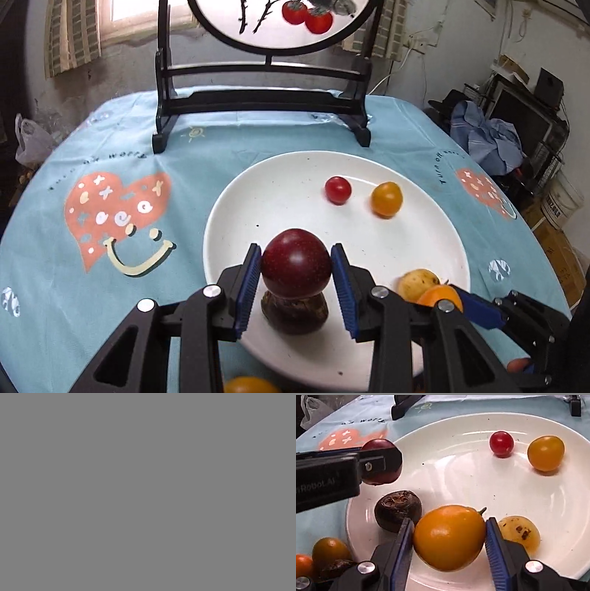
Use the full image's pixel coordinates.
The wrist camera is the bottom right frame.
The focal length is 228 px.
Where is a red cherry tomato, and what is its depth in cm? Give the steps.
Pixel: (502, 443)
Opposite edges: (501, 431), (501, 458)
Size in pixels = 458 - 431 = 27 px
Real size ~ 3.2 cm
Distance from the camera = focal length * real size / size in pixels = 228 * 3.2 / 27 = 27.0 cm
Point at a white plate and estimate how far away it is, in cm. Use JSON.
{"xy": [583, 551], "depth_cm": 13.1}
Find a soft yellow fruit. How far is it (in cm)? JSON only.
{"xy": [448, 537], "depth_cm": 10.5}
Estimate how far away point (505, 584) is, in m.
0.073
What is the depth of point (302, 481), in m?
0.076
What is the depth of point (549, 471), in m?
0.220
